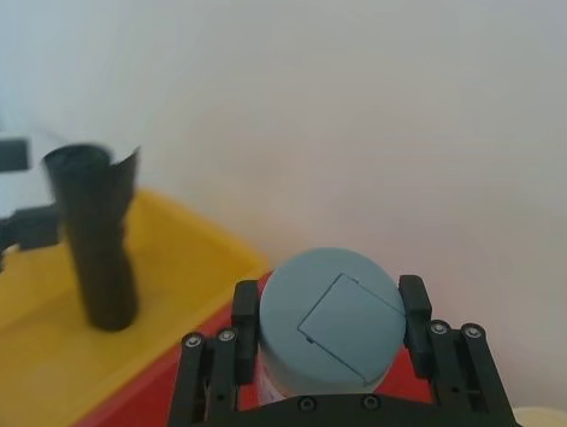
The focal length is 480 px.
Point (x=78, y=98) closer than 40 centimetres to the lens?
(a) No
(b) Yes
a

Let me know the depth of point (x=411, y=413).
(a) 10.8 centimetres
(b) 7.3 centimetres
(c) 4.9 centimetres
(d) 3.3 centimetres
a

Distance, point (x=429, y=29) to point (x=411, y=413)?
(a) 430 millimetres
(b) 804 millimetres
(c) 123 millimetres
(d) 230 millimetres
d

